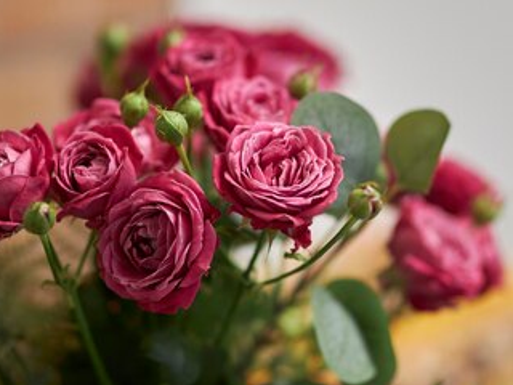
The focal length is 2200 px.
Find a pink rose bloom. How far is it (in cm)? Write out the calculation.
Location: (159, 243)
Endpoints: (141, 308), (180, 172)
Apparent size = sqrt((180 - 141)**2 + (308 - 172)**2) = 141 px
Real size ~ 5.5 cm
Depth = focal length * real size / apparent size = 2200 * 5.5 / 141 = 85.8 cm
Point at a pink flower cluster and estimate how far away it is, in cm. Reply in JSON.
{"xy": [242, 174], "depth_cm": 85.7}
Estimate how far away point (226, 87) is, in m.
0.934
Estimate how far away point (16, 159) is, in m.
0.869
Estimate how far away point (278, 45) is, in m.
1.046
